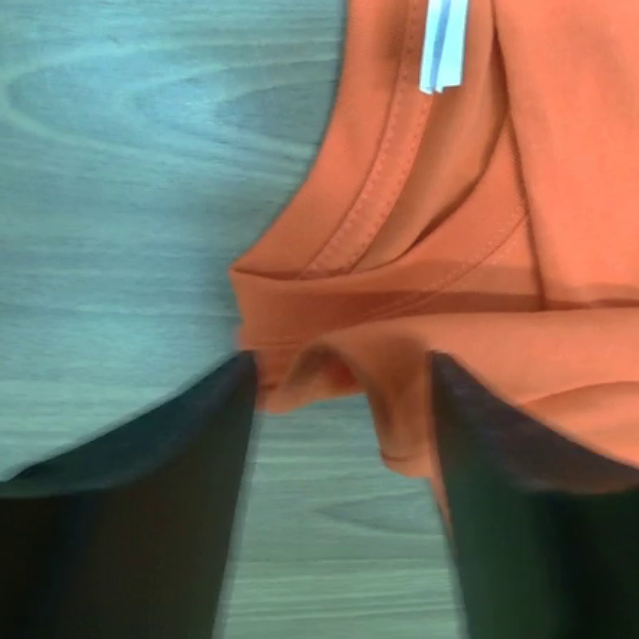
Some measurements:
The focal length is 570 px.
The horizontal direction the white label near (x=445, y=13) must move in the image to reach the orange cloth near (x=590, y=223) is right.
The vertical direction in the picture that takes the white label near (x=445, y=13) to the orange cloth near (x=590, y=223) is down.
